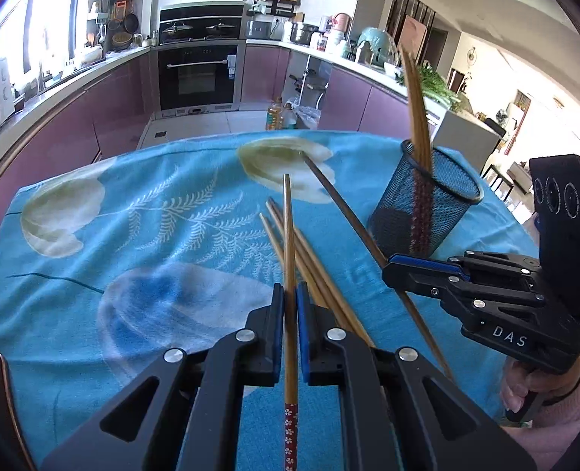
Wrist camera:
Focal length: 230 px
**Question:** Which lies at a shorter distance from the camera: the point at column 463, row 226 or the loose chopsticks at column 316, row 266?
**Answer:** Looks like the loose chopsticks at column 316, row 266.

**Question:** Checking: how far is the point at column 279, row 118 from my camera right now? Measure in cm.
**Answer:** Roughly 174.8 cm.

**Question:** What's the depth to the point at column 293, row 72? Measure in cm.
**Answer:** Estimated at 173.5 cm.

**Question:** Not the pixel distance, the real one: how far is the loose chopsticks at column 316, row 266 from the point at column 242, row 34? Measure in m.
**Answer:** Straight line: 2.662 m.

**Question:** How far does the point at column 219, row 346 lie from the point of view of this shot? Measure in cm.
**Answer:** Somewhere near 7.7 cm.

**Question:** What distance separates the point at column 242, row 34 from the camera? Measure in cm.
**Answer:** That's 171.8 cm.

